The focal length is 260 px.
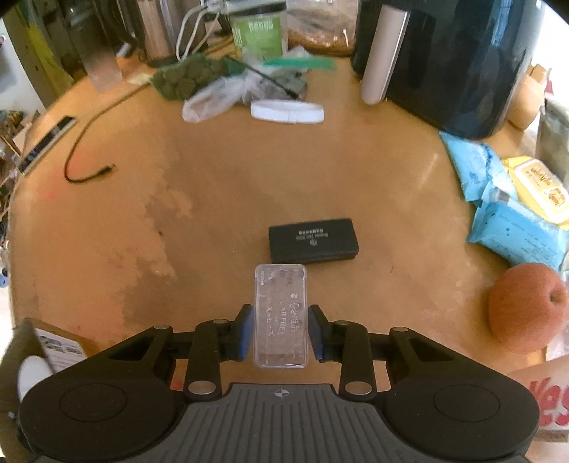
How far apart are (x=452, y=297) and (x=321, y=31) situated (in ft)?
1.759

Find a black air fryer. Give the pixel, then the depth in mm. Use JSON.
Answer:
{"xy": [451, 60], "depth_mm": 206}

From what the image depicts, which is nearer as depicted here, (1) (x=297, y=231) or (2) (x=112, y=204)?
(1) (x=297, y=231)

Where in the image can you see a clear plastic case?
(281, 313)

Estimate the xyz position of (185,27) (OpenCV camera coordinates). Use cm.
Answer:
(-20.2, -46.4, 39.3)

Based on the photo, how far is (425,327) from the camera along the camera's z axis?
0.604 ft

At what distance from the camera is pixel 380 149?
0.274 m

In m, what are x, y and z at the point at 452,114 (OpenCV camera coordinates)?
(0.223, -0.173, 0.262)

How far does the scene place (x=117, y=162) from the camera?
0.956 ft

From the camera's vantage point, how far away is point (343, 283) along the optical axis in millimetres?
206

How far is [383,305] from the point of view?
0.641 feet

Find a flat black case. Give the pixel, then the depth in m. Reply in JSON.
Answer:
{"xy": [312, 239], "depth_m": 0.207}

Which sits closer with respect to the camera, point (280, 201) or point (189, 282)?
point (189, 282)

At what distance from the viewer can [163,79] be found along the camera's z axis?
13.42 inches

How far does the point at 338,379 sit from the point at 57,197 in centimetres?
41.0

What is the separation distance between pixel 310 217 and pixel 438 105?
24.0cm

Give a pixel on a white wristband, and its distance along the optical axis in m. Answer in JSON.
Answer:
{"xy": [287, 111], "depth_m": 0.298}

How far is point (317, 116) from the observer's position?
295 millimetres

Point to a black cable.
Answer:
(105, 171)

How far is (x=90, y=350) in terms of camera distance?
0.179m

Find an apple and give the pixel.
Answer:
(526, 307)

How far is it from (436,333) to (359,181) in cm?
16.1
